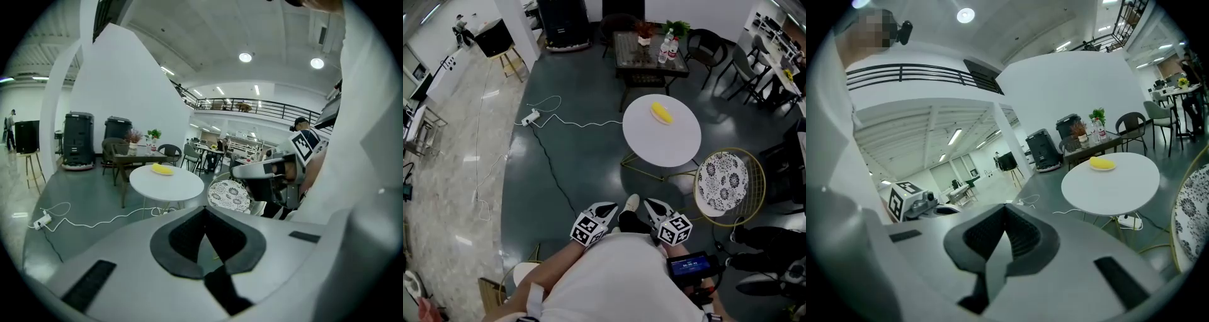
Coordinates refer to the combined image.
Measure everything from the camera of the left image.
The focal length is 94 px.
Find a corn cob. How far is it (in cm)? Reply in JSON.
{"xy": [162, 169], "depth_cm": 67.6}
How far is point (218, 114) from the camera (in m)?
4.808
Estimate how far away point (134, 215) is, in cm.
89.7
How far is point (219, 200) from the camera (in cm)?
82.8
